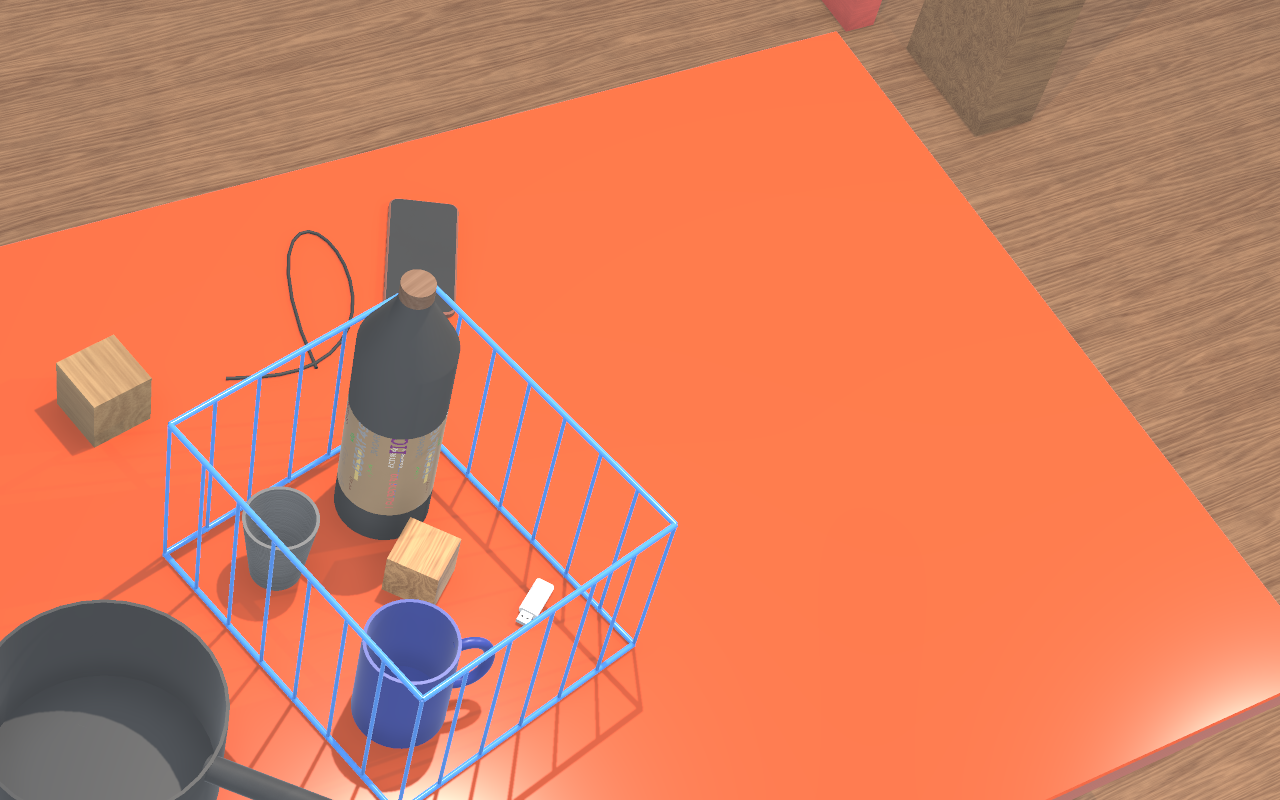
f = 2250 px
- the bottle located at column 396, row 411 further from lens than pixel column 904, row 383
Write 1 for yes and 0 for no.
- 0
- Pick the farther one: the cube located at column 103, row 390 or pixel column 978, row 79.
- pixel column 978, row 79
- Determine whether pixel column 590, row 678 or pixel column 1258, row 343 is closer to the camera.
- pixel column 590, row 678
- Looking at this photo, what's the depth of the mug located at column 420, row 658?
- 196 cm
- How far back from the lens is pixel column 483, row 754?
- 194 cm
